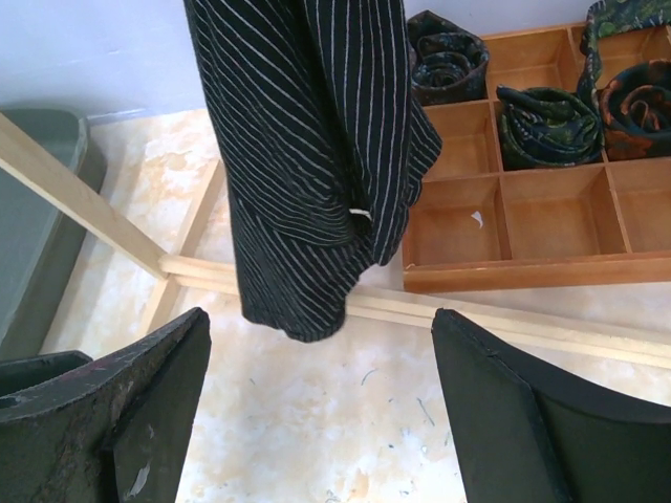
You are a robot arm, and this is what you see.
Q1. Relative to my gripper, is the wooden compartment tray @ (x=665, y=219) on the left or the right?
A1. right

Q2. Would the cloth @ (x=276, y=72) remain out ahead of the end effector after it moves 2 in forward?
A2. yes

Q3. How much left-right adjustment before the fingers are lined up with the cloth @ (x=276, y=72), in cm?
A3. 1.8 cm to the left

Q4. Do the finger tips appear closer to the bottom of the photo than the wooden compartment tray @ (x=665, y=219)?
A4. yes

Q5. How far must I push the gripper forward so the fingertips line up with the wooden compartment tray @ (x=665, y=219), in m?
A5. 0.195 m

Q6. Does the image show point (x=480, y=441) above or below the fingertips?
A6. below

